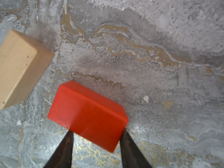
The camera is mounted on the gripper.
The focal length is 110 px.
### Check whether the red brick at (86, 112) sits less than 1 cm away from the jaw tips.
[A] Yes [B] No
[B] No

